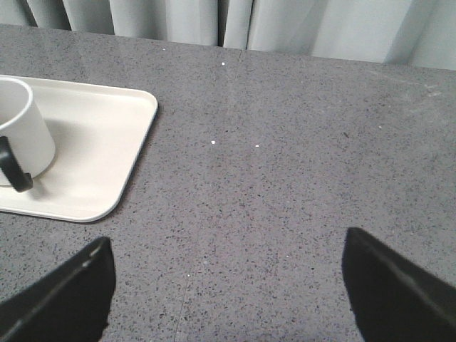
How far is the mug at (27, 146) from the end of the gripper fingers? In mm, please. Answer in a sentence.
The gap is 339 mm.

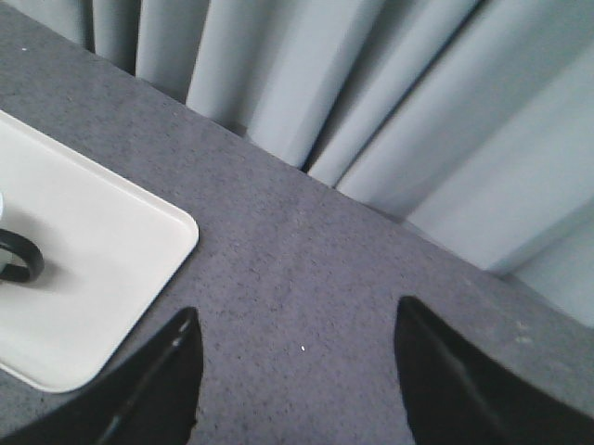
How far is the mug at (15, 245) from the end of the gripper fingers? In mm, please. Answer in a sentence.
The gap is 334 mm.

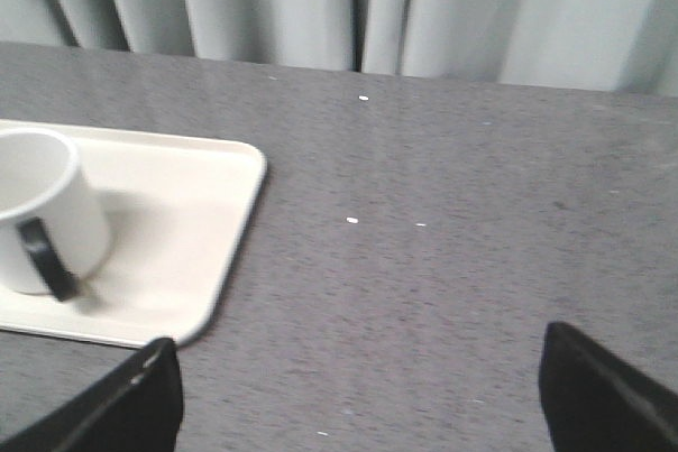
How far is the mug at (56, 236) from the end of the gripper fingers? In mm, please. Answer in a sentence.
The gap is 333 mm.

